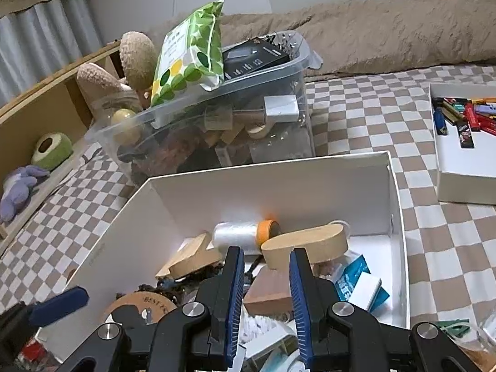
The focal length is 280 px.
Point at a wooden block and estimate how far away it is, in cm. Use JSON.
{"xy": [327, 241], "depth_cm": 26.1}
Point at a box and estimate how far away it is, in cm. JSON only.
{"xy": [486, 180], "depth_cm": 27.0}
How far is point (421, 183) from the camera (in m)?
0.360
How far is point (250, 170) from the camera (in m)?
0.307
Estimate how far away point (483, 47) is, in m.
0.541
